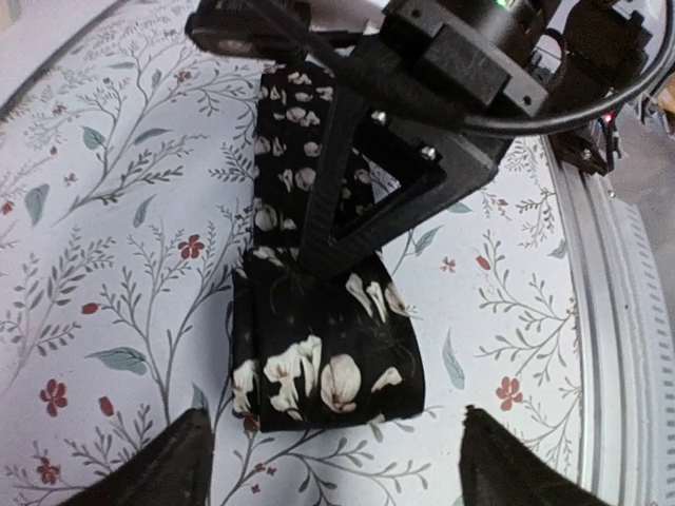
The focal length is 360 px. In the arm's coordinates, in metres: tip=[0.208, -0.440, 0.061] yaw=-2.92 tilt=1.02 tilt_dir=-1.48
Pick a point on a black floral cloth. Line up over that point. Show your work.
Black floral cloth: at (327, 352)
Where the gripper would land: (316, 434)
Gap right in the image ≈ 0.001 m
Gap up in the image ≈ 0.027 m
Image right, in the arm's axes = (cos(yaw), sin(yaw)) = (cos(-2.92), sin(-2.92)) = (-0.976, -0.220)
Image up, in the arm's axes = (-sin(yaw), cos(yaw)) = (0.220, -0.976)
Move = gap right * image right + gap up * image up = 0.001 * (-0.976, -0.220) + 0.027 * (0.220, -0.976) = (0.005, -0.027) m
New position = tip + move = (0.208, -0.440) + (0.005, -0.027) = (0.213, -0.467) m
Length of the move = sqrt(0.005^2 + (-0.027)^2) = 0.027 m
Lined up to begin with (within 0.02 m)? 0.027 >= 0.02, so no
